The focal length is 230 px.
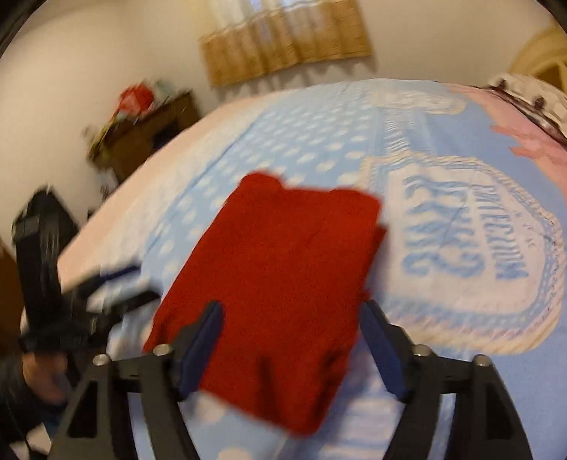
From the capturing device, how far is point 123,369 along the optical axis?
0.196 feet

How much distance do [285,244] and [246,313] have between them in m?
0.077

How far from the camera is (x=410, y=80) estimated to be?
0.827 m

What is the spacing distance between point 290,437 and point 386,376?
0.380ft

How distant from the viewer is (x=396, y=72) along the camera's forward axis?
138.6cm

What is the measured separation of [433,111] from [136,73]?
115.03 inches

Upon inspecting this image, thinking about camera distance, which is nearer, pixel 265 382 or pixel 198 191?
pixel 265 382

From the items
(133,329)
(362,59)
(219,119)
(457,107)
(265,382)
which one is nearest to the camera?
(265,382)

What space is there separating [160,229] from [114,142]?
163.3 centimetres

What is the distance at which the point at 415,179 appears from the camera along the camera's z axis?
289 mm

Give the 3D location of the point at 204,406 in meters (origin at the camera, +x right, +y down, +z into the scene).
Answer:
(-0.071, 0.153, 0.150)

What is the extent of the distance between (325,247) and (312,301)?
0.176ft

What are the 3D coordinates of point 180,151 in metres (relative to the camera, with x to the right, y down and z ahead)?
(-0.383, -0.298, 0.766)

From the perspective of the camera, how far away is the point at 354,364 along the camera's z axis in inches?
6.14

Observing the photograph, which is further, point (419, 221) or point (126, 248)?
point (126, 248)

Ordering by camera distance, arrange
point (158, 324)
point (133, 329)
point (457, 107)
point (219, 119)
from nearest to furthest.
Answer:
1. point (158, 324)
2. point (133, 329)
3. point (457, 107)
4. point (219, 119)

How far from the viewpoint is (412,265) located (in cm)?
20.5

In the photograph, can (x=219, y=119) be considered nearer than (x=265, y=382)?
No

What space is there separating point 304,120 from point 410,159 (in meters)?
0.359

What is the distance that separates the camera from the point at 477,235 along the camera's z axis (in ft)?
0.641

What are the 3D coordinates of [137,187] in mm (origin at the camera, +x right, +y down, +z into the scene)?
(-479, -145, 644)

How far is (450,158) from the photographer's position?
0.995ft

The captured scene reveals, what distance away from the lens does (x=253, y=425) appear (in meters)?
0.132
